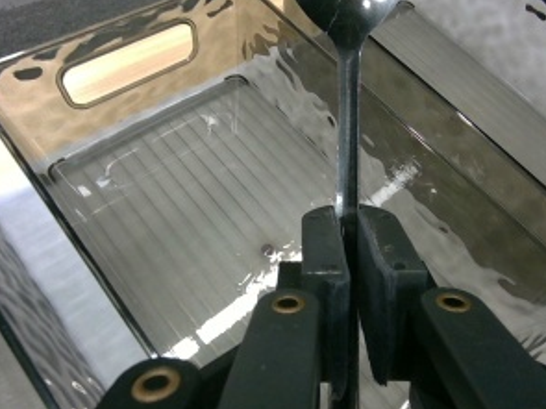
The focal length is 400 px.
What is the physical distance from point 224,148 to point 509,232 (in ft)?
0.592

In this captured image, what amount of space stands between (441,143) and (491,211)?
53mm

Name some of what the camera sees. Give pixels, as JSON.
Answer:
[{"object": "spoon", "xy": [348, 108]}]

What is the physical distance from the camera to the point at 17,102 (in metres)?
0.219

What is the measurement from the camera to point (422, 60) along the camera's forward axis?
1.092ft

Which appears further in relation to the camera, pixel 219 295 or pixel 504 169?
pixel 219 295

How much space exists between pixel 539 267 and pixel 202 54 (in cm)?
24.0

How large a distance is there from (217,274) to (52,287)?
87mm

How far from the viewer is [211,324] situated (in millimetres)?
219

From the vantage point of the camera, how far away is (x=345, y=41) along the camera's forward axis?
85 mm

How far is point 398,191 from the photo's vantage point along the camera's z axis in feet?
0.787

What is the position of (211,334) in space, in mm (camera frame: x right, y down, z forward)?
(-32, 69, 216)

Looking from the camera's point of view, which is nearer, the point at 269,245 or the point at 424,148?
the point at 424,148

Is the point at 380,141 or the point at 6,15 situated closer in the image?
the point at 380,141

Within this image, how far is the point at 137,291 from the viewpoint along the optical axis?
0.740ft

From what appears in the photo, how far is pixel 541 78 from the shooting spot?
29.6 cm

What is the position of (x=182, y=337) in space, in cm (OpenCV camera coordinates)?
(-4.7, 7.0, 21.5)

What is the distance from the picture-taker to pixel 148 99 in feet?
0.910
